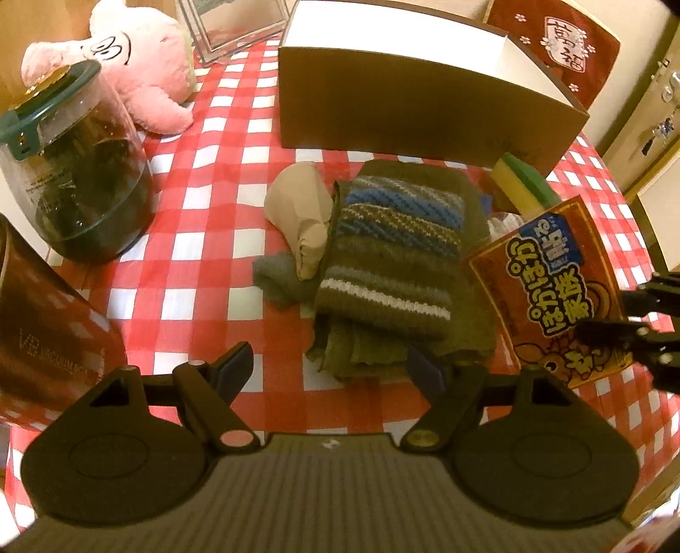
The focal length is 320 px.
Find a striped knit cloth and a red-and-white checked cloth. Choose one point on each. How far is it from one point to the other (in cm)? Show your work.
Striped knit cloth: at (398, 243), depth ≈ 21.0 cm
Red-and-white checked cloth: at (182, 298), depth ≈ 23.4 cm
Offset across the image ≈ 16.8 cm
Depth offset = 23.4 - 21.0 = 2.4 cm
Total distance = √(offset across the image² + depth offset²) = √(16.8² + 2.4²) = 17.0 cm
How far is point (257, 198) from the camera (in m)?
0.286
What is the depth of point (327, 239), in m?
0.224
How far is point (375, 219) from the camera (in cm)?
22.1
